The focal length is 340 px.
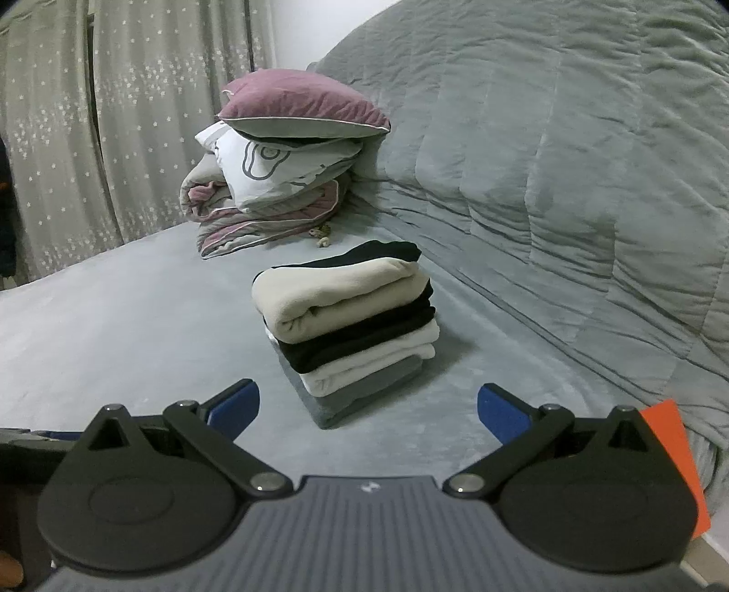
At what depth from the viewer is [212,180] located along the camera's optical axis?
0.875 meters

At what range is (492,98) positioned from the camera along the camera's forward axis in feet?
1.511

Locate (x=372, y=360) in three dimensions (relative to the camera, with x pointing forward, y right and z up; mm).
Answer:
(380, 5, -66)

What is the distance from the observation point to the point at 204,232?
0.932m

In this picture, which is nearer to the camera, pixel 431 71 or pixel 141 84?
pixel 431 71

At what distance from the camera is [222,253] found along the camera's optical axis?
0.919m

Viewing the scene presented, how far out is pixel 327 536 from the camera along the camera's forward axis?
0.043 meters

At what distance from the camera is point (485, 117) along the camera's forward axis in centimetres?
47.9

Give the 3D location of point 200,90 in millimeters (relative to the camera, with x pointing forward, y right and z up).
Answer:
(1827, -1177, 1481)

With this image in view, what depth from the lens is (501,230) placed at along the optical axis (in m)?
0.503

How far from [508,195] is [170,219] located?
239.3cm

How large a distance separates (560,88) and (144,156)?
249.0cm

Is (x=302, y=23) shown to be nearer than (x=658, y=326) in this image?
No

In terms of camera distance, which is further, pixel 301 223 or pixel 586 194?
pixel 301 223

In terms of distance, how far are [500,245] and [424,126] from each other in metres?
0.309

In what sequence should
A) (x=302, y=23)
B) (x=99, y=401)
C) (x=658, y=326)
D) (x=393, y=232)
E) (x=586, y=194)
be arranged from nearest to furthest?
(x=658, y=326)
(x=586, y=194)
(x=99, y=401)
(x=393, y=232)
(x=302, y=23)

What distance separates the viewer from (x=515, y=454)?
0.064 metres

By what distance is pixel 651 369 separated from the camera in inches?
11.10

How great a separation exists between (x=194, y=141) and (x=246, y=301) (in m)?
2.000

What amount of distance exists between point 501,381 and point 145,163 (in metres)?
2.523

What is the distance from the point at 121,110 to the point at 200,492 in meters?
2.678

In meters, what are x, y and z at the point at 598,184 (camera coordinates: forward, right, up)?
(0.318, 0.274, 0.139)

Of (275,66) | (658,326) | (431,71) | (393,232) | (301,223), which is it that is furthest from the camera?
(275,66)
